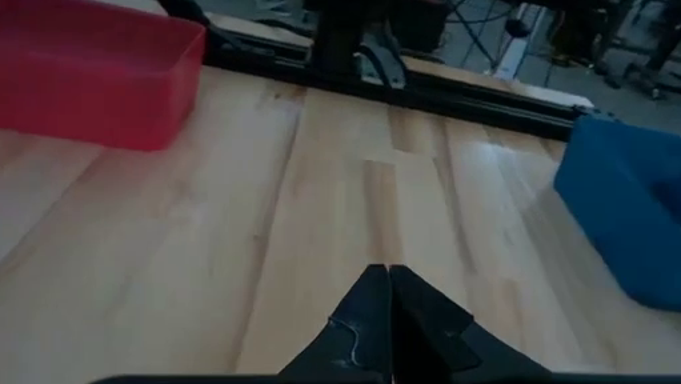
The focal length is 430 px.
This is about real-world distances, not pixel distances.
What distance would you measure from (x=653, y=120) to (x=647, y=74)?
34.60 inches

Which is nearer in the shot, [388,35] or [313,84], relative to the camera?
[313,84]

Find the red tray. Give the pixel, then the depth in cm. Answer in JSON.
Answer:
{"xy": [59, 60], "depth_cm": 29.3}

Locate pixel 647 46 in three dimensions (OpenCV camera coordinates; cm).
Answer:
(286.4, -136.3, 404.4)

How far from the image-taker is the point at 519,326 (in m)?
0.269

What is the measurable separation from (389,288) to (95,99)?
0.992 ft

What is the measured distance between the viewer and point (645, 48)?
13.294ft

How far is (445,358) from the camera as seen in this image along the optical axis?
0.061m

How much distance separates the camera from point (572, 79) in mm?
3585

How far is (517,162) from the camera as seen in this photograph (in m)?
0.450

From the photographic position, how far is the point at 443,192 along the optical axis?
37.4 centimetres

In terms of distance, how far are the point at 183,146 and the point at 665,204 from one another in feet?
1.511

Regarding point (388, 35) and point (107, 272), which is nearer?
point (107, 272)

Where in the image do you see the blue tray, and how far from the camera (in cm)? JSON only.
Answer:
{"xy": [665, 222], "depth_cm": 28.6}

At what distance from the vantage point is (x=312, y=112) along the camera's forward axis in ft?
1.456

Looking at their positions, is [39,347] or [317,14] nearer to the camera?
[39,347]

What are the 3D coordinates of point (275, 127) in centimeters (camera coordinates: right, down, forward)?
(-6.1, -6.0, 40.6)

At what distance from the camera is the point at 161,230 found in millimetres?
273

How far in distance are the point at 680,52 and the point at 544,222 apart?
467.7 centimetres
